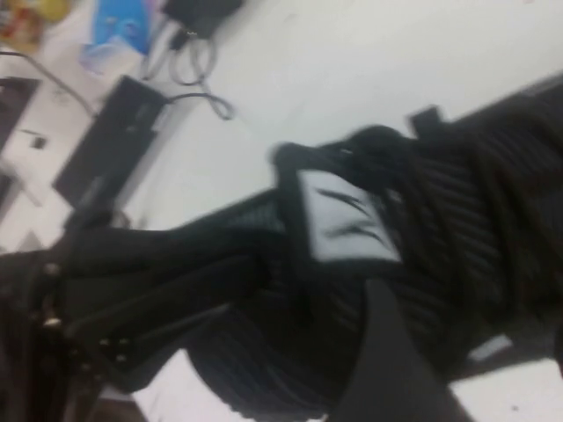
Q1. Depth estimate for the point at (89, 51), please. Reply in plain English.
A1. The point at (89, 51) is at a depth of 78.7 cm.

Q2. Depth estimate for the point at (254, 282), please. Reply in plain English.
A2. The point at (254, 282) is at a depth of 20.2 cm.

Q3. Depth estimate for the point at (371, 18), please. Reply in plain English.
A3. The point at (371, 18) is at a depth of 58.4 cm.

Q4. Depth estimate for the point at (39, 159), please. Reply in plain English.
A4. The point at (39, 159) is at a depth of 91.4 cm.

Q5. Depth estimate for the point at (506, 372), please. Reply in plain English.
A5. The point at (506, 372) is at a depth of 38.0 cm.

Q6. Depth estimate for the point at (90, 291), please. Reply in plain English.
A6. The point at (90, 291) is at a depth of 20.4 cm.

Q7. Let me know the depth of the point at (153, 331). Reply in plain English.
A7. In this image, the depth of the point at (153, 331) is roughly 20.6 cm.

